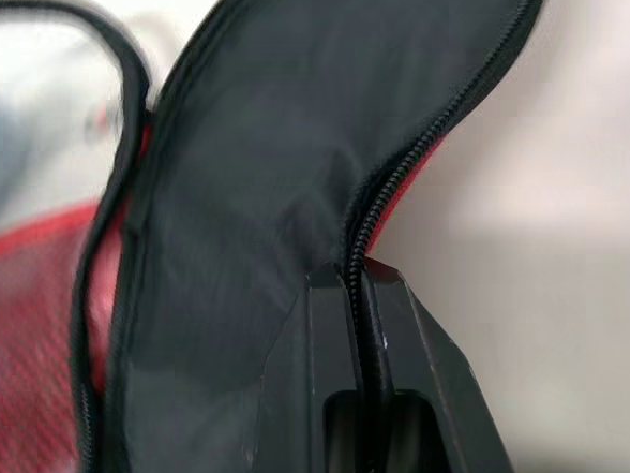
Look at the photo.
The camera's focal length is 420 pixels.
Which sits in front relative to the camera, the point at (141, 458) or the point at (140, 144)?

The point at (141, 458)

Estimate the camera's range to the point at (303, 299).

7.5 cm

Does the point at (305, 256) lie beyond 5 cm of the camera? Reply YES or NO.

YES

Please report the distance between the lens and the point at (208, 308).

12.8 cm

